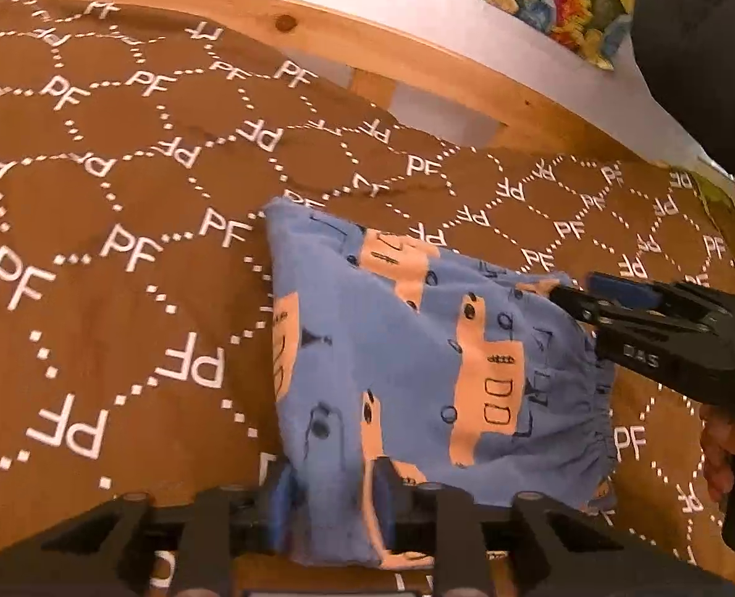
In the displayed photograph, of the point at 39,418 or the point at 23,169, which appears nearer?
the point at 39,418

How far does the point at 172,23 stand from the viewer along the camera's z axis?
1.117 feet

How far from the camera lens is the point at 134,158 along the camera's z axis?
26.2cm

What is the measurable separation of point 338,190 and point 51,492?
29.0 cm

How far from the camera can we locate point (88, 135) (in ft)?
0.800

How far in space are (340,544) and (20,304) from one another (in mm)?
167

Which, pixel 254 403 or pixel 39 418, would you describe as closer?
pixel 39 418

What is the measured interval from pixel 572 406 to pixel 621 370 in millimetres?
99

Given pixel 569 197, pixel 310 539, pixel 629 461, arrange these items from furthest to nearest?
pixel 569 197 > pixel 629 461 > pixel 310 539

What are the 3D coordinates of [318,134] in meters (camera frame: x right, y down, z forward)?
(-0.040, -0.142, 0.375)

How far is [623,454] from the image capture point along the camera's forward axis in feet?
0.916

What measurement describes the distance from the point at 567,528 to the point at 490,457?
0.468ft

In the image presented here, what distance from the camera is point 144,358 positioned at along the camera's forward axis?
0.194m

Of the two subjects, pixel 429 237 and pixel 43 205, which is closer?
pixel 43 205

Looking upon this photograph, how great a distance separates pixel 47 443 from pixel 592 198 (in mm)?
516

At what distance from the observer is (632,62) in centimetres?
54.1

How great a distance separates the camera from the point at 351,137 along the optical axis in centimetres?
40.0

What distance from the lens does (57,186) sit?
203 mm

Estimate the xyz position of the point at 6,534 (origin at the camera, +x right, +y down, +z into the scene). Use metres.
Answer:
(-0.126, 0.079, 0.107)

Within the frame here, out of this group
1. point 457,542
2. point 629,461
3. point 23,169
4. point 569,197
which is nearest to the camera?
point 457,542

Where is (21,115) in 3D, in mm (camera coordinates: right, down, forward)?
(-205, -121, 204)

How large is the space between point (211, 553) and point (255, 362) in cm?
16.2

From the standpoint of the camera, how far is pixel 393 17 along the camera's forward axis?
18.02 inches
